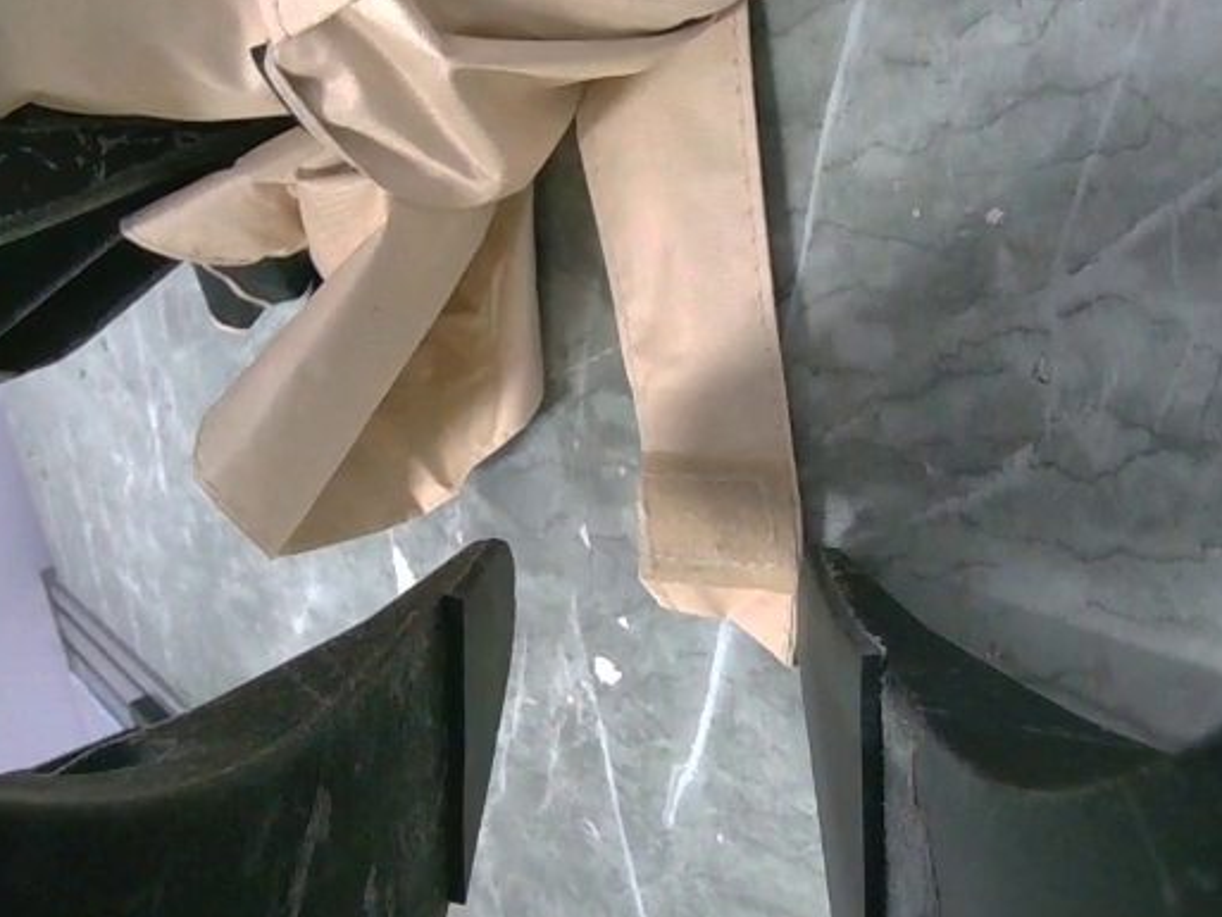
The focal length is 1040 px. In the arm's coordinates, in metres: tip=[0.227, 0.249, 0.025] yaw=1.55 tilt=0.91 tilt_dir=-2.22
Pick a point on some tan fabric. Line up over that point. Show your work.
Tan fabric: at (465, 8)
Where the gripper would land: (727, 536)
Offset right in the image ~ -0.007 m
Offset up in the image ~ 0.075 m
Image right, in the arm's axes = (cos(yaw), sin(yaw)) = (cos(1.55), sin(1.55)) = (0.021, 1.000)
Image up, in the arm's axes = (-sin(yaw), cos(yaw)) = (-1.000, 0.021)
Move = offset right * image right + offset up * image up = -0.007 * (0.021, 1.000) + 0.075 * (-1.000, 0.021) = (-0.075, -0.005) m
Target = tip + move = (0.227, 0.249) + (-0.075, -0.005) = (0.152, 0.244) m
Distance to move = sqrt((-0.075)**2 + (-0.005)**2) = 0.075 m
Already lined up (within 0.02 m)? 0.075 >= 0.02, so no
